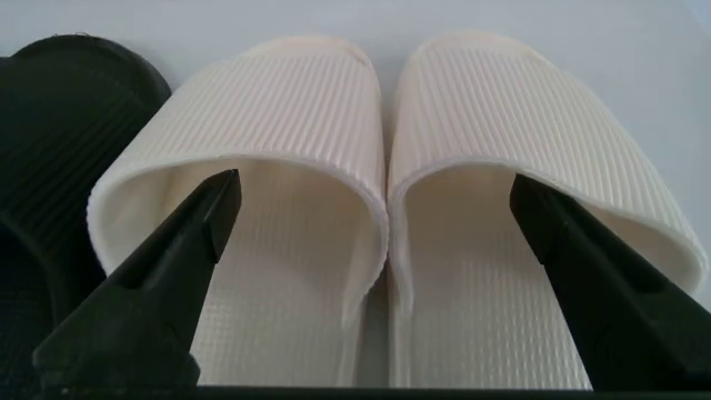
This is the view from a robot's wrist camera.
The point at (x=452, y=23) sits 24.8 centimeters from the camera.
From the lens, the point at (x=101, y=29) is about 22.7 centimeters away.
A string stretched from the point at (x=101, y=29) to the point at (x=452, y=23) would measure 22.8 centimeters.
